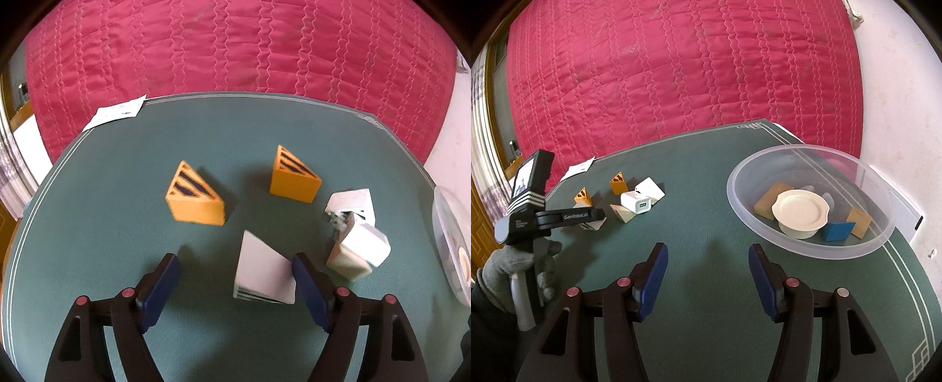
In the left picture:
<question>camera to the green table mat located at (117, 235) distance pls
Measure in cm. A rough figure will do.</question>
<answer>13</answer>
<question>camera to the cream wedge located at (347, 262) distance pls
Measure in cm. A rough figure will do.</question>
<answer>11</answer>
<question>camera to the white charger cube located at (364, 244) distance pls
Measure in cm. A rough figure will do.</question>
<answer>10</answer>
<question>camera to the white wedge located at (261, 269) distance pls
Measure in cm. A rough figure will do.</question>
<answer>10</answer>
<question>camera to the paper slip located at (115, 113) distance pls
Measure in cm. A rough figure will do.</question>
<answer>29</answer>
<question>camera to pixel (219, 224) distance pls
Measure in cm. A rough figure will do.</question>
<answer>14</answer>
